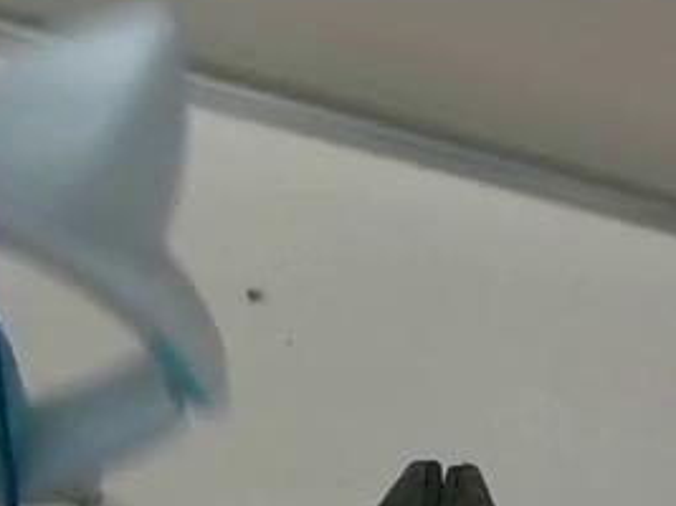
<question>Compare the depth of point (89, 264) and point (593, 347); which is closer to the camera? Use a full sentence.</question>
<answer>Of the two, point (89, 264) and point (593, 347), the one nearest the camera is point (89, 264).</answer>
<question>Compare the depth of point (137, 234) and point (636, 479); which is closer to the camera? Use a full sentence.</question>
<answer>Of the two, point (137, 234) and point (636, 479), the one nearest the camera is point (137, 234).</answer>
<question>Estimate the distance between the camera and point (327, 287). Use metres. Roughly is fine. Use a full sentence.</question>
<answer>Seen from the camera, point (327, 287) lies at a depth of 0.61 m.</answer>
<question>Estimate how far from the lens point (593, 481) is. Use metres. Roughly is fine. Use a full sentence.</question>
<answer>The range from the camera to point (593, 481) is 0.54 m.</answer>
<question>In the actual world, point (593, 347) is how far from point (373, 444) in metres? Roughly is fine. Use a full sentence.</question>
<answer>Between point (593, 347) and point (373, 444), the distance is 0.16 m.</answer>
<question>please estimate depth for point (373, 444)
Use metres. Roughly is fine. Use a full sentence.</question>
<answer>From the viewpoint of this photo, point (373, 444) is 0.54 m away.</answer>
<question>Find the distance between point (327, 287) and point (89, 264). Use metres. Roughly is fine. Use a full sentence.</question>
<answer>Measured in 3D, the distance from point (327, 287) to point (89, 264) is 0.41 m.</answer>
